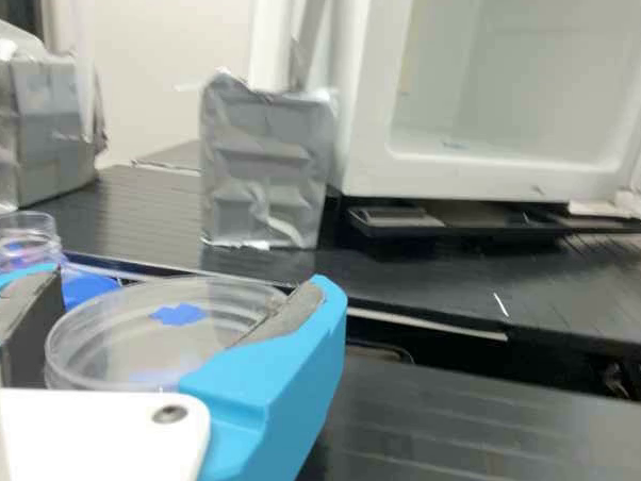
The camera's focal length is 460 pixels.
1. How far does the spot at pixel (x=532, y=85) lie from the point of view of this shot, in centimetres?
55.9 cm.
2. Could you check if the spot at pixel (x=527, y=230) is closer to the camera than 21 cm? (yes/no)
No.
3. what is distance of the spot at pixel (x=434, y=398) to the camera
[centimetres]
19.8 cm from the camera.
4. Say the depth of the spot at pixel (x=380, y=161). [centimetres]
Close to 36.5 cm.
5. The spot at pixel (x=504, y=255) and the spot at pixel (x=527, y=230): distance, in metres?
Somewhere around 0.029 m.
